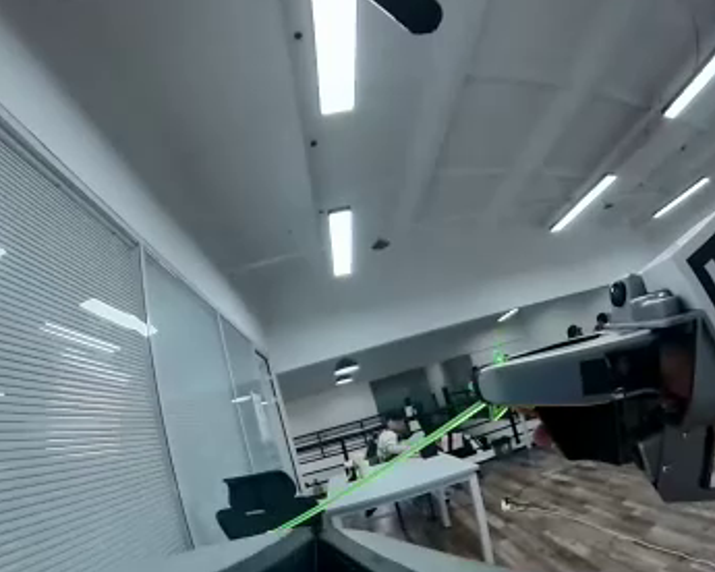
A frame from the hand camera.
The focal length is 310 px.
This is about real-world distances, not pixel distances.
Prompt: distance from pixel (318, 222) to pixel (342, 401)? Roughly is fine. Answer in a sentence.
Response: A straight line from pixel (318, 222) to pixel (342, 401) would be 263 cm long.

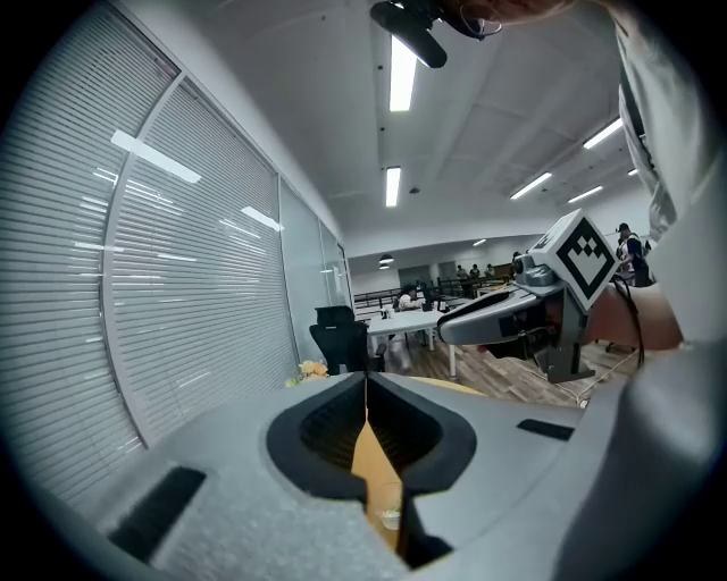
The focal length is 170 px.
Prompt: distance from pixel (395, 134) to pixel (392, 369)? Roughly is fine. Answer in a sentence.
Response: A straight line from pixel (395, 134) to pixel (392, 369) would be 360 cm long.

